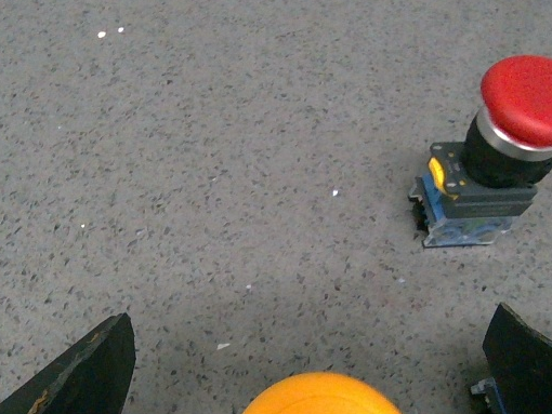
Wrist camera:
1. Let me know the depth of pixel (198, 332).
16.0 cm.
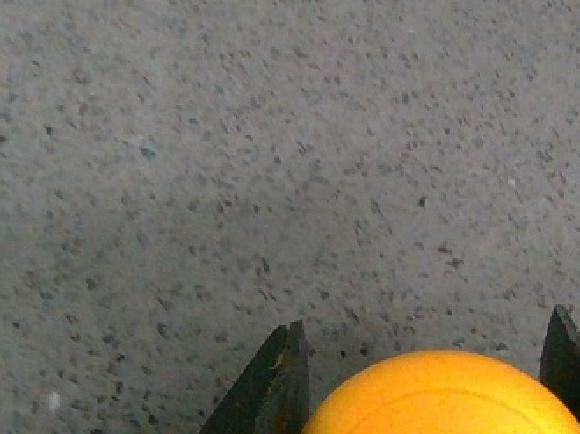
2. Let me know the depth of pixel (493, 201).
18.5 cm.
